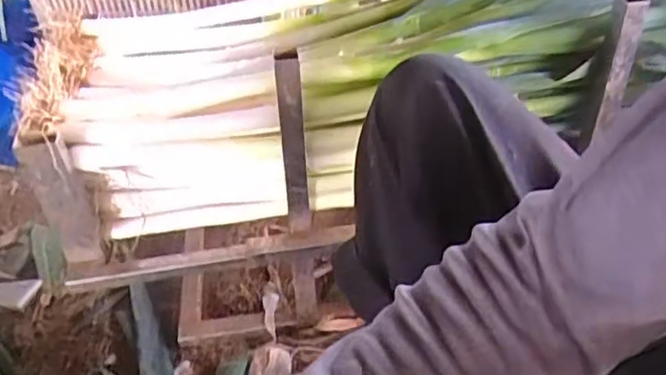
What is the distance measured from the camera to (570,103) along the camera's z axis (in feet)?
2.29

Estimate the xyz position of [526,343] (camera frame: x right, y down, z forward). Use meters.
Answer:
(0.101, 0.082, 0.324)

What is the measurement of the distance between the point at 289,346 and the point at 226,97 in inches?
13.88

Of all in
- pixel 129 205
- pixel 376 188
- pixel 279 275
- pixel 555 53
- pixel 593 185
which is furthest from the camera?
pixel 279 275

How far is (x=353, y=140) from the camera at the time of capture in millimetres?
721

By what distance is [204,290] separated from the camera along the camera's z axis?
96.0 cm

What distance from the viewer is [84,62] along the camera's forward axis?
793 mm

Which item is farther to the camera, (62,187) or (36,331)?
(36,331)

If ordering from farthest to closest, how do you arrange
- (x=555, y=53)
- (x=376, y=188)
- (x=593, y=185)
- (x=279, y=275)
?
(x=279, y=275) > (x=555, y=53) > (x=376, y=188) > (x=593, y=185)

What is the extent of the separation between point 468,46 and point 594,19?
137mm

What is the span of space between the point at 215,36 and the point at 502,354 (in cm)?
66.0

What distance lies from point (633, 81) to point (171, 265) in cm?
57.4

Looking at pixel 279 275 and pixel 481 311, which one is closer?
pixel 481 311

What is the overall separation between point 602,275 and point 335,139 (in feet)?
1.48

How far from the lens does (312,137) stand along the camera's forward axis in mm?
712

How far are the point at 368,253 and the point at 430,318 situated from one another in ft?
1.01

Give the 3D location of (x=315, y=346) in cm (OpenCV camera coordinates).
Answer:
(-2.2, 21.3, 85.6)

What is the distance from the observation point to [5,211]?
1.14 meters

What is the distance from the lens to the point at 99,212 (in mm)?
749

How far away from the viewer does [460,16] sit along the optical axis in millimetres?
708

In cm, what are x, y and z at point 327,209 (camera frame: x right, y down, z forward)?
(-0.6, 2.6, 77.8)

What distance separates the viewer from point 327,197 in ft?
2.53

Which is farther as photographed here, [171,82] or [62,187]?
[171,82]
